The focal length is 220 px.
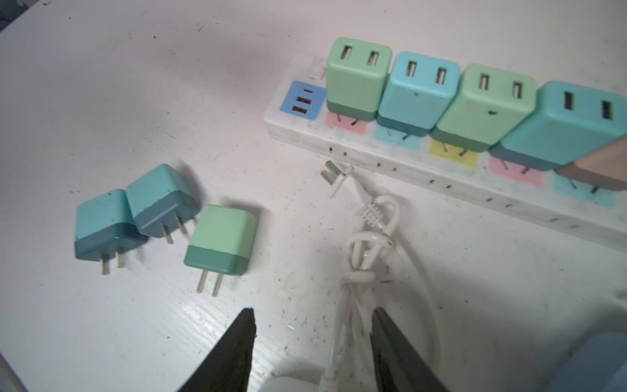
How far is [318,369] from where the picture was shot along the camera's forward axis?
0.15 m

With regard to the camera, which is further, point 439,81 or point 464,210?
point 464,210

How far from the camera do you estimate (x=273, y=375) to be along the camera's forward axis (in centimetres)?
15.5

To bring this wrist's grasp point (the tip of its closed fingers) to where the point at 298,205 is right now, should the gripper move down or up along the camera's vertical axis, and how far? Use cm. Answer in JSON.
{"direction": "up", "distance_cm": 4.0}

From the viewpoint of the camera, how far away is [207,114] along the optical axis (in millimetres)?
236

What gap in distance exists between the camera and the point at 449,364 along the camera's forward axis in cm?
14.8

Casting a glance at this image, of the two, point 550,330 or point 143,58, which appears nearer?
point 550,330

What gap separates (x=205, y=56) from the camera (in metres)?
0.27

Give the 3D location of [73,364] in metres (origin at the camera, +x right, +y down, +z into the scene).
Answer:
(-0.184, 0.123, 0.169)

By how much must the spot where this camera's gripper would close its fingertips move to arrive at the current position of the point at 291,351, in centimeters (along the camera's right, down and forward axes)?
(-1.4, 5.7, 6.5)

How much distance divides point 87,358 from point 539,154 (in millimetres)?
352

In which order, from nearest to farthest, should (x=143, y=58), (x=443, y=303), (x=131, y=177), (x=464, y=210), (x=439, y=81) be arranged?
(x=439, y=81) < (x=443, y=303) < (x=464, y=210) < (x=131, y=177) < (x=143, y=58)

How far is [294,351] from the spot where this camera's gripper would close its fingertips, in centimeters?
8.7

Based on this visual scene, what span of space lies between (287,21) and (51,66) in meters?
0.31

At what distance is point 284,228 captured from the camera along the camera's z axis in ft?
0.62

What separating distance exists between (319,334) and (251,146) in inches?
6.51

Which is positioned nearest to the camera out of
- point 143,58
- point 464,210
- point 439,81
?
point 439,81

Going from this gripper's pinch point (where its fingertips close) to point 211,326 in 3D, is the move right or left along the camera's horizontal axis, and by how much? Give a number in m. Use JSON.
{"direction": "left", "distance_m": 0.076}

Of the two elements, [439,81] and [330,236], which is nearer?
[439,81]

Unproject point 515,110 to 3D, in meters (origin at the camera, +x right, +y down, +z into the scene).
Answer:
(0.116, -0.044, 0.125)

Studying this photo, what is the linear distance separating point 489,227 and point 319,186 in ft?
0.46

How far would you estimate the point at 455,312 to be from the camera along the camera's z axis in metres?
0.16

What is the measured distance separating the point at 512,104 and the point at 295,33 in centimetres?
23.5

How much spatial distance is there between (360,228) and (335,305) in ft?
0.19

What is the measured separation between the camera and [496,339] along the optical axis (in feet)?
0.49

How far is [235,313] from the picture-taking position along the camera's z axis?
0.17 metres

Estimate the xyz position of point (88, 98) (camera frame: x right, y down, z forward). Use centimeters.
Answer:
(-26.5, -10.4, 26.0)
